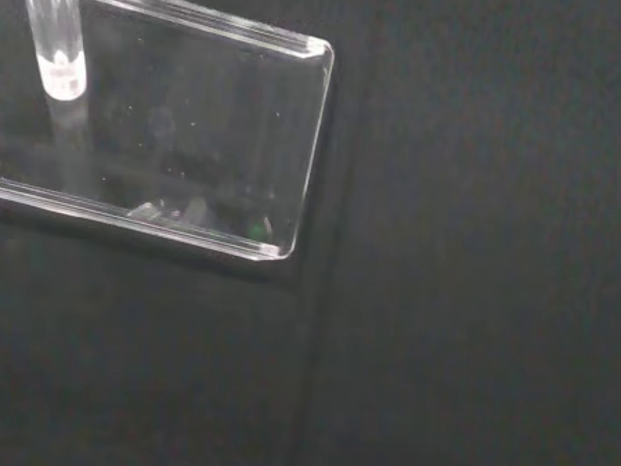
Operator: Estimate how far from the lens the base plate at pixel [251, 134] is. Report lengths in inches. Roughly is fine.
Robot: 13 in.
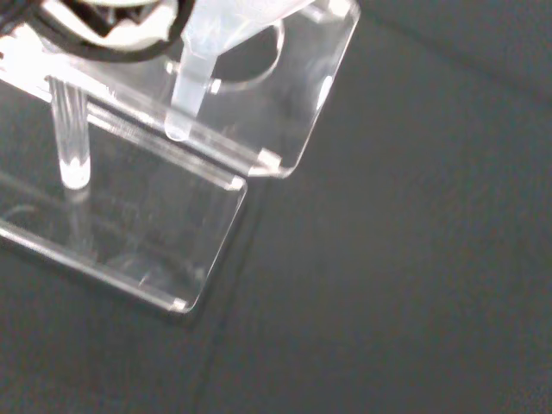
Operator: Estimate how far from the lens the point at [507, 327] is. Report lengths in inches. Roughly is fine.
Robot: 16 in.
